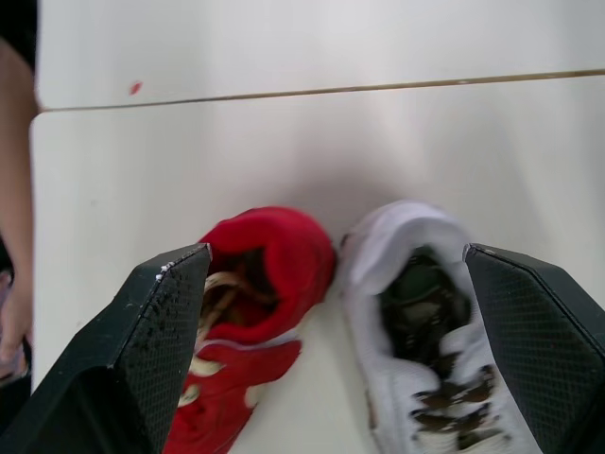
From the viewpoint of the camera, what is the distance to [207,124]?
0.213m

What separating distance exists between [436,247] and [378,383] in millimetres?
55

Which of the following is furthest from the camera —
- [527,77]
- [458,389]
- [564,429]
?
[527,77]

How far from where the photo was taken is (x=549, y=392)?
2.64 inches

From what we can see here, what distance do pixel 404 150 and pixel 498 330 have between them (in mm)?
125

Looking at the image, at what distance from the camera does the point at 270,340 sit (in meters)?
0.143

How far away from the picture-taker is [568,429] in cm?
6.2

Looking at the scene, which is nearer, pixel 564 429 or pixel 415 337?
pixel 564 429

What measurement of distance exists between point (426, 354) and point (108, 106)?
222 mm

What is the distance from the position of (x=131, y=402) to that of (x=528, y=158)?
19.4 centimetres

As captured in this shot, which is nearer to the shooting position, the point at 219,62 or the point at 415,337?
the point at 415,337

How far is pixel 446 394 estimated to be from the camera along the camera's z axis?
0.441 ft

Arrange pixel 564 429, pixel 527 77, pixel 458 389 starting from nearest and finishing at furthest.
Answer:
pixel 564 429 → pixel 458 389 → pixel 527 77

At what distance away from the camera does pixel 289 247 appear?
139mm

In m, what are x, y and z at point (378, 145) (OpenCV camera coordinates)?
(0.039, -0.043, 0.195)

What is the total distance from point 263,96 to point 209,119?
0.110 feet

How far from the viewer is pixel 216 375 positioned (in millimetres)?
139

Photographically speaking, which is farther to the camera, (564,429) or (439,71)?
(439,71)

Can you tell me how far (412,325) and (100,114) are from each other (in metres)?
0.214

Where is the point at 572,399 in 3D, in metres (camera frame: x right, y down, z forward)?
(0.045, 0.029, 0.062)

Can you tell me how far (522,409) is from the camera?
0.075 meters

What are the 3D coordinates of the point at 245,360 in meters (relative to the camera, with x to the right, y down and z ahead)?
(-0.022, 0.051, 0.140)

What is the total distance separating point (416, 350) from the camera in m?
0.142
